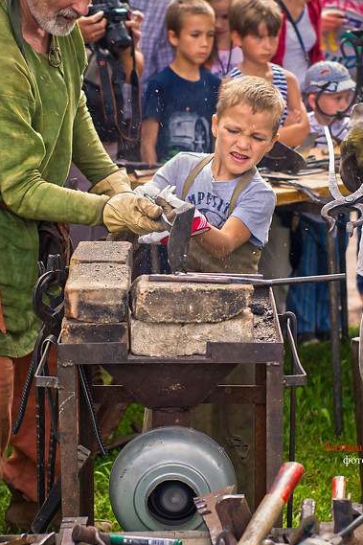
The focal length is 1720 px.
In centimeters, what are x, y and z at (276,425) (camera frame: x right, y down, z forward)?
(26, 42, 471)

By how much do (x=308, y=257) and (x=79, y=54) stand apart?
4.09 metres

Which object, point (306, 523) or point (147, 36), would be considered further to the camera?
point (147, 36)

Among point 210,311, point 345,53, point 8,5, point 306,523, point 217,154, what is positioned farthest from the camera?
point 345,53

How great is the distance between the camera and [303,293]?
10167 millimetres

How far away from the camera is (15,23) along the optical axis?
534 centimetres

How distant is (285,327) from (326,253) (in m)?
3.69

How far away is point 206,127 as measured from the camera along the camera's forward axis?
8749 mm

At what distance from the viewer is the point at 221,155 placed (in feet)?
20.7

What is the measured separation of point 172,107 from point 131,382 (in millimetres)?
4274

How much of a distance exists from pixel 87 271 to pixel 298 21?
649 centimetres

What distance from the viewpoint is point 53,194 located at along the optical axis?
523 centimetres

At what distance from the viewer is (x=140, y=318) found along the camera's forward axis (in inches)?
177

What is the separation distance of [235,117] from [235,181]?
11.4 inches

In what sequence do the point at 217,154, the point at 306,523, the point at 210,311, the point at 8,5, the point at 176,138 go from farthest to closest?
the point at 176,138, the point at 217,154, the point at 8,5, the point at 210,311, the point at 306,523

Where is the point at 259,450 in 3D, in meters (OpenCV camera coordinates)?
(0.24, 0.56, 5.37)

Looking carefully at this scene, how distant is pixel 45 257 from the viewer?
5.95 metres

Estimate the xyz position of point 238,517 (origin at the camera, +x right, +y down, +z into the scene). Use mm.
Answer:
(130, 562, 3949)

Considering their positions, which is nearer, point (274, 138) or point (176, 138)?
point (274, 138)

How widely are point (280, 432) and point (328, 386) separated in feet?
15.0

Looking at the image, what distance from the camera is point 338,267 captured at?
29.3ft

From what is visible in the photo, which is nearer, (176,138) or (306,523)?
(306,523)

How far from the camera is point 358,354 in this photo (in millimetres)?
6421
